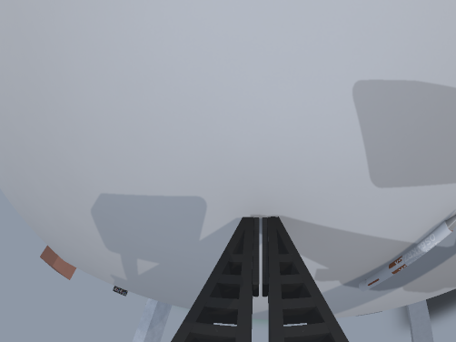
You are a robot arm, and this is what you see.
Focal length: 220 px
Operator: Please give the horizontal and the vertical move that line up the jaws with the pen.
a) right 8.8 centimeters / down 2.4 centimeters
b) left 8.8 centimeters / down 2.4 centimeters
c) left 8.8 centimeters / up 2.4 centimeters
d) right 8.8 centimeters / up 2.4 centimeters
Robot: a) right 8.8 centimeters / down 2.4 centimeters
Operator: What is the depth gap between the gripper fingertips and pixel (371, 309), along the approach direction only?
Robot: 1.1 centimeters.
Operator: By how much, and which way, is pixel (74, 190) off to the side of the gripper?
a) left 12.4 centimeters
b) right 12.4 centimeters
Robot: a) left 12.4 centimeters
